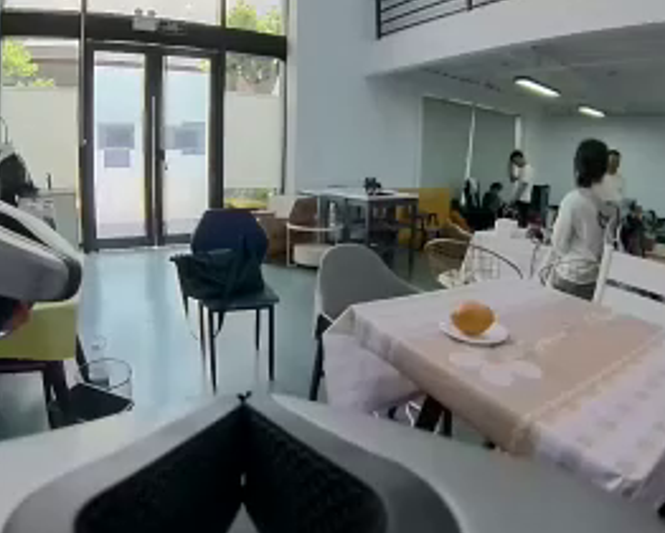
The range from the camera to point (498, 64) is 4.90 m.
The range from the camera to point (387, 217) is 4.38 m.
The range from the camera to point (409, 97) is 5.67 m.
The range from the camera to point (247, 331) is 2.58 m.
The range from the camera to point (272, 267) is 3.90 m.
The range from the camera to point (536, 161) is 7.27 m.
